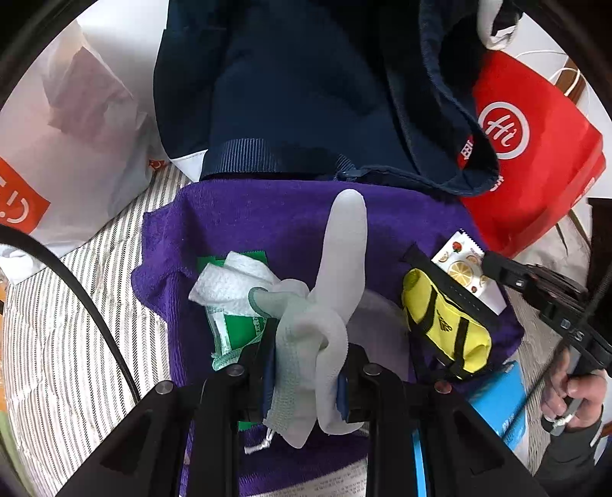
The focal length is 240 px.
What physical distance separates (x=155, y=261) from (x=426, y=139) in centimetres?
28.8

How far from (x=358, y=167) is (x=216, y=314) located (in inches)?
7.18

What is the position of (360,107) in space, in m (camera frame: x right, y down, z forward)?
(0.064, -0.177, 0.213)

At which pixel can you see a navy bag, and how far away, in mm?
(298, 96), 185 mm

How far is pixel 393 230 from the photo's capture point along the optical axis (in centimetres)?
23.6

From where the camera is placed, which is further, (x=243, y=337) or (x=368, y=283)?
(x=368, y=283)

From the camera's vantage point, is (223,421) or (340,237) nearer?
(223,421)

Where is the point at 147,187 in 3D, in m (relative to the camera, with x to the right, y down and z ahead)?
(-0.165, -0.083, 0.201)

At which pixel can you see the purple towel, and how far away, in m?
(268, 222), 0.193 m

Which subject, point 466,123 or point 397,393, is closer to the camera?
point 397,393

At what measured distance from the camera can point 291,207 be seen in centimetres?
19.6

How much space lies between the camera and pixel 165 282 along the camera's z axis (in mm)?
126

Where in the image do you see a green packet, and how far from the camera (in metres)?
(237, 329), 0.148 metres

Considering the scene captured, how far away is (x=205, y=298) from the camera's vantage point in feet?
0.422

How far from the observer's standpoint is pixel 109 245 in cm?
16.1

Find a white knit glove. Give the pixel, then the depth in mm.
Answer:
[342,252], 97 mm

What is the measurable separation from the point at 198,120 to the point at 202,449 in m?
0.225

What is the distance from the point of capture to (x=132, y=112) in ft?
0.450

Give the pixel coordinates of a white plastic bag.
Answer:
(69, 145)

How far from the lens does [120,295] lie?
0.146 m

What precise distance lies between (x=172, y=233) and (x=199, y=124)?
10.8 cm

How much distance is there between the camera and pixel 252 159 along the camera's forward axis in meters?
0.156

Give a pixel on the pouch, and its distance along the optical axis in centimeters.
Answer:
(439, 317), 17.5 centimeters
